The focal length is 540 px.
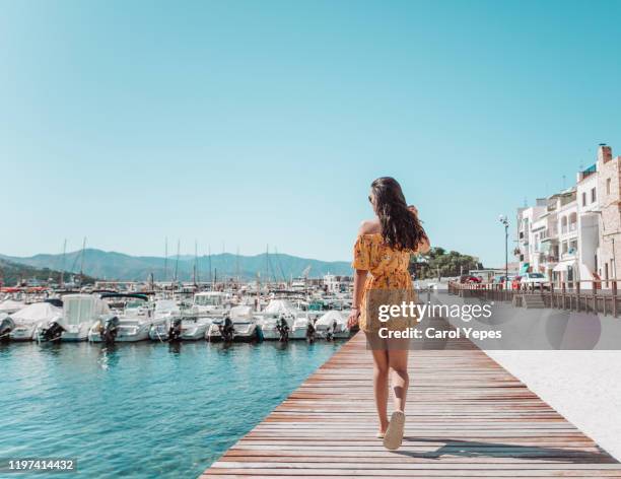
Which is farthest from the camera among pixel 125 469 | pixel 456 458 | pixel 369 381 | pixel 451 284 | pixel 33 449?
pixel 451 284

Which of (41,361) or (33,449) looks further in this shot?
(41,361)

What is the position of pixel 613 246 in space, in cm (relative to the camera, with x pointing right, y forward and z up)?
(2068, 3712, -45)

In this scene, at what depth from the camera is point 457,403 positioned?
6387 millimetres

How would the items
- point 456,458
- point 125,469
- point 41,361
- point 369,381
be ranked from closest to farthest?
1. point 456,458
2. point 369,381
3. point 125,469
4. point 41,361

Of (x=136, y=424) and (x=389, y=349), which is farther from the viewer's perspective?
(x=136, y=424)

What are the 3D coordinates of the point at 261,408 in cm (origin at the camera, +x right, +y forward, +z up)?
(-169, 1862, -579)

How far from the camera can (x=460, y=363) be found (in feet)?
32.9

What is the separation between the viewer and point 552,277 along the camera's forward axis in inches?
2087

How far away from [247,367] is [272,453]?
24.4 metres

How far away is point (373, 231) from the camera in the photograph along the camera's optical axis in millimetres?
4332

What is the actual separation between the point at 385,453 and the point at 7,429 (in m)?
15.8

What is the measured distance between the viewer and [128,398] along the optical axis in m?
20.8

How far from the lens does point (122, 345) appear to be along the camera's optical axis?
122ft

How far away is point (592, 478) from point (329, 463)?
1806 millimetres

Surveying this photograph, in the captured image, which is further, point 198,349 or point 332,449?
point 198,349

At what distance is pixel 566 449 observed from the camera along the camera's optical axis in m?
4.37

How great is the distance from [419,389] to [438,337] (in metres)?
7.55

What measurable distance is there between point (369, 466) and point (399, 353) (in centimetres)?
86

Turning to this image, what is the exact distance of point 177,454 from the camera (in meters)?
12.6

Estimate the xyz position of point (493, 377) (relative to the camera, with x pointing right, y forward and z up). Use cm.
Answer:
(283, 841, -213)

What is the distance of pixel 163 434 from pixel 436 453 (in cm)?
1177

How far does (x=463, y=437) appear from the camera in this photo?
4762 mm
